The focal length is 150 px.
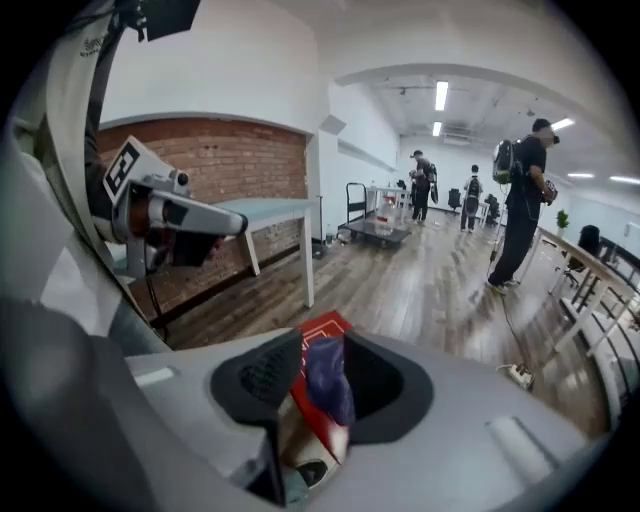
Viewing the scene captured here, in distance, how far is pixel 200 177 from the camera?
2.892ft

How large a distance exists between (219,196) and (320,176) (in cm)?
114.6

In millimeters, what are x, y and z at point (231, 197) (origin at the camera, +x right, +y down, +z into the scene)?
(-761, -491, 1134)

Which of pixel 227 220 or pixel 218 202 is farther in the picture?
pixel 218 202

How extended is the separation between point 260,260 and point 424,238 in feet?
8.754

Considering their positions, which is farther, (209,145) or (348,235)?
(348,235)

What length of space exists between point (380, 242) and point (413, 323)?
1.490m

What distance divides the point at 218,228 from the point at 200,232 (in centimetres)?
1.9

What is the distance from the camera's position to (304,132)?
4.742 feet

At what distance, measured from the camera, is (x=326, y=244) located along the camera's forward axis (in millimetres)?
2070

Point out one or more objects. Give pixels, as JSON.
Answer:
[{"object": "cloth", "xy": [325, 381]}]

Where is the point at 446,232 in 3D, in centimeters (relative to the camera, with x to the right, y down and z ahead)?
(276.8, -49.9, 275.9)

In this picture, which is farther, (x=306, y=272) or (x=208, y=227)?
(x=306, y=272)

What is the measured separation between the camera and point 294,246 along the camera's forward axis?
76.60 inches

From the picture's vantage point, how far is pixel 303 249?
2.849 feet

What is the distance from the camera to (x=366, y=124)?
2501 millimetres

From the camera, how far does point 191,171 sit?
813 mm

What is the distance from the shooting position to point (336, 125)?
1547mm
